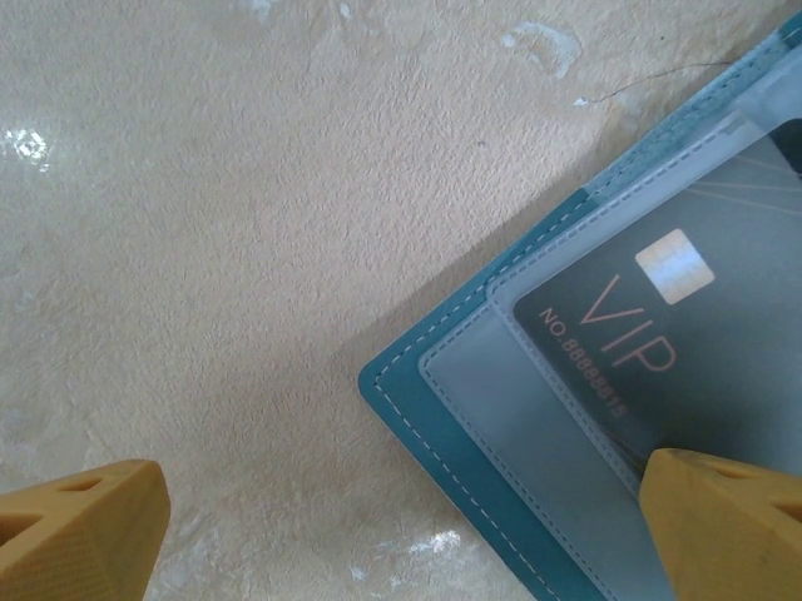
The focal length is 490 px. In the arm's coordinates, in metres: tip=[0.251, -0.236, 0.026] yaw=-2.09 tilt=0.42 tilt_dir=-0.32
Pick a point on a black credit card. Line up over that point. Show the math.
Black credit card: at (669, 331)
Spot straight below the gripper: (403, 459)
Offset right in the picture ≈ 0.049 m
Offset up in the picture ≈ 0.028 m
Picture right, in the arm's axes = (cos(yaw), sin(yaw)) = (cos(-2.09), sin(-2.09)) = (-0.496, -0.868)
Picture up, in the arm's axes = (-sin(yaw), cos(yaw)) = (0.868, -0.496)
Move = offset right × picture right + offset up × picture up = 0.049 × (-0.496, -0.868) + 0.028 × (0.868, -0.496) = (0.000, -0.056) m
Goal = tip + move = (0.251, -0.236) + (0.000, -0.056) = (0.251, -0.292) m
Length of the move = √(0.000² + (-0.056)²) = 0.056 m
Lined up already (within 0.02 m)? 0.056 ≥ 0.02, so no
